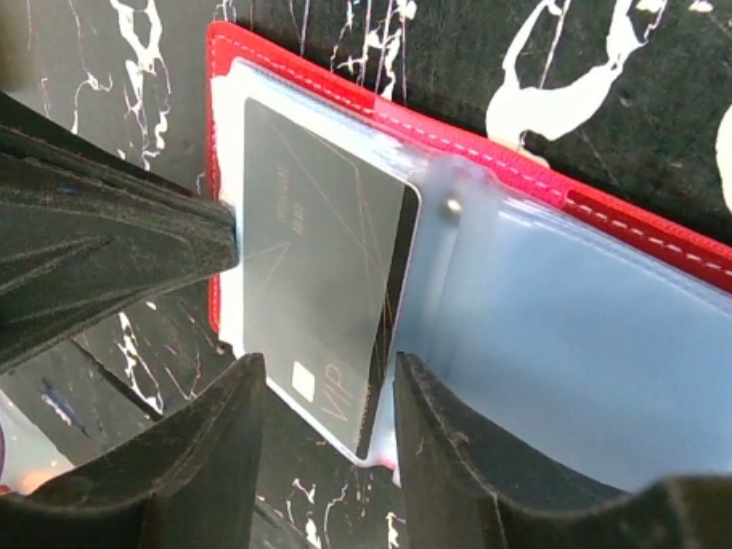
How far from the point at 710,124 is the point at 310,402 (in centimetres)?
12.2

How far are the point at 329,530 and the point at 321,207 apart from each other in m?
0.134

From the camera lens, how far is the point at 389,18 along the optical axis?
129 millimetres

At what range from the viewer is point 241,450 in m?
0.108

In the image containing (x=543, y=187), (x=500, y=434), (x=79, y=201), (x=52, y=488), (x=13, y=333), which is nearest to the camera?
(x=52, y=488)

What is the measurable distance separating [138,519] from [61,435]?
1.333ft

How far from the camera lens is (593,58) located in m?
0.107

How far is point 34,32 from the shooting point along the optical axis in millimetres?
224

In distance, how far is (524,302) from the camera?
123 mm

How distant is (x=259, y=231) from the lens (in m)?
0.167

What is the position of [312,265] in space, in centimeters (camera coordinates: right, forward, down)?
(-1.4, 15.7, -0.2)

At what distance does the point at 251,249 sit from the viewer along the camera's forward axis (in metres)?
0.173

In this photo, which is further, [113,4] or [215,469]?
[113,4]

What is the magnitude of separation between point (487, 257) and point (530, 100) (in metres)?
0.030

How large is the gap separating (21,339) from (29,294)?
12mm

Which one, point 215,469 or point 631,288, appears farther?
point 631,288

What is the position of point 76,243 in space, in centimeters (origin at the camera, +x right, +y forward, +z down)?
(-7.1, 15.0, -0.8)

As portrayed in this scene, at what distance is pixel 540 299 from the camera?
0.121 m

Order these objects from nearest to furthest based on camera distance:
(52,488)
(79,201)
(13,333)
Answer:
(52,488) → (79,201) → (13,333)

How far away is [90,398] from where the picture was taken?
13.63 inches

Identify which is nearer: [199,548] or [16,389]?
[199,548]

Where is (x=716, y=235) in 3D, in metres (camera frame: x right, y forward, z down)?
(0.057, 0.105, -0.006)

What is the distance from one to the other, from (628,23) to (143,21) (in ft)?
0.447
